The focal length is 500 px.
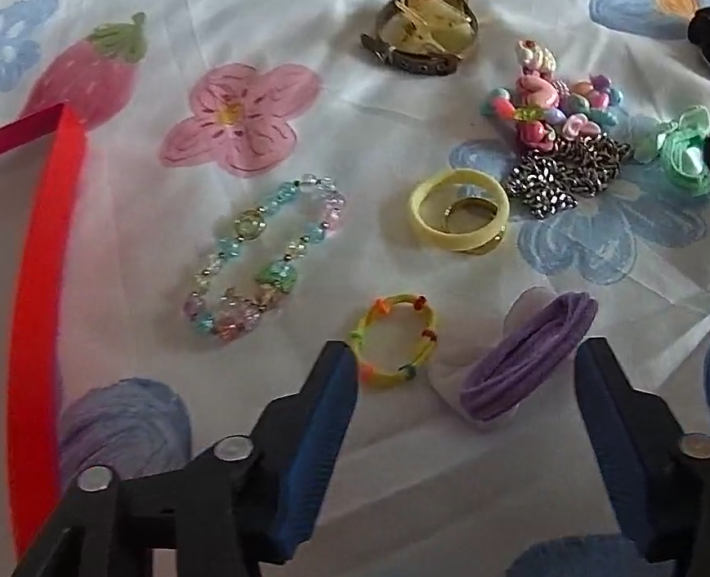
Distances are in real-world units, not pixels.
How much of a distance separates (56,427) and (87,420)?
1.4 cm

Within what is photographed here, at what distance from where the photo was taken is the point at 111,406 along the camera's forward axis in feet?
0.513

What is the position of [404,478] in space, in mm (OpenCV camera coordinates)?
(13, 58, 149)

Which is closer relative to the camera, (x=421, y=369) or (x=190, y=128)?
(x=421, y=369)

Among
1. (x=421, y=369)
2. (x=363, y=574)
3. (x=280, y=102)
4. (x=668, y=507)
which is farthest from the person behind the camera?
(x=280, y=102)

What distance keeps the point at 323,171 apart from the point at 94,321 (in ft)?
0.349

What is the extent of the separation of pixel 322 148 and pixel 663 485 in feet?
0.567

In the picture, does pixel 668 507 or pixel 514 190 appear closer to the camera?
pixel 668 507

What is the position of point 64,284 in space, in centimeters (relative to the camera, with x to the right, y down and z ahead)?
(-11.8, 0.2, 18.2)

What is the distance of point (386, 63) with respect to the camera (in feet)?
0.732

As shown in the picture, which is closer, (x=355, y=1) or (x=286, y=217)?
(x=286, y=217)

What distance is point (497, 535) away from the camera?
129 mm

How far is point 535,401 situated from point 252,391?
8.9cm

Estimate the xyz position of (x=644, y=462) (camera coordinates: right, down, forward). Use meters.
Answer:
(0.046, 0.031, 0.073)

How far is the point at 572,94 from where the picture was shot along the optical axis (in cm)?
20.4

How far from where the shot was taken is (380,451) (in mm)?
157

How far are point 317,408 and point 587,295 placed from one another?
0.103 metres

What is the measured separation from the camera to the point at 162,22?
0.266 meters

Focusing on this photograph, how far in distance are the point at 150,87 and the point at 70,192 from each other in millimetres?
73

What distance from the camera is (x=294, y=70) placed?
0.227m

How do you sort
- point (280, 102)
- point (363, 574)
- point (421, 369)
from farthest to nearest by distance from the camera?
point (280, 102)
point (421, 369)
point (363, 574)

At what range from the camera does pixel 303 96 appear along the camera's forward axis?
218 mm

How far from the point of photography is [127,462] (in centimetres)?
14.6
